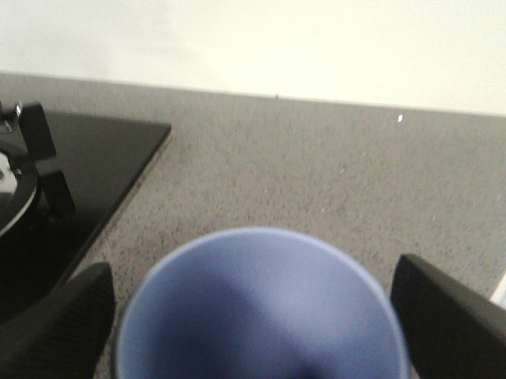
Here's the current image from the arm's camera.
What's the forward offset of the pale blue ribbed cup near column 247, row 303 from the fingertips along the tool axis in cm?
~2.9 centimetres.
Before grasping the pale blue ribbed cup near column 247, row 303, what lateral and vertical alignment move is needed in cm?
Left: 0.4 centimetres; down: 2.9 centimetres.
